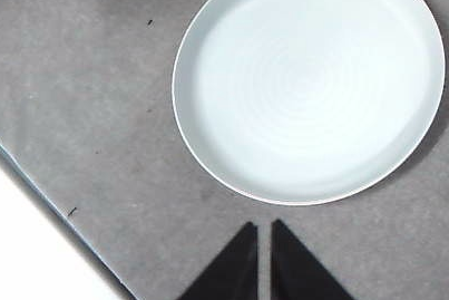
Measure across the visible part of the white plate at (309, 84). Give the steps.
Actual size ~ 18.6 cm
Edges: (173, 78), (443, 78)
Apparent size = 443 - 173 = 270 px
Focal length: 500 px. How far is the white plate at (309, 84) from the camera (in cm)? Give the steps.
Depth = focal length * actual size / apparent size = 500 * 18.6 / 270 = 34.4 cm
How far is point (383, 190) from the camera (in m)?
0.319
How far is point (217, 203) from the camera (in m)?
0.344
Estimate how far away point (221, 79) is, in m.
0.369
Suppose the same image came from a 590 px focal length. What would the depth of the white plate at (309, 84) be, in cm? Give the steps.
Depth = focal length * actual size / apparent size = 590 * 18.6 / 270 = 40.6 cm
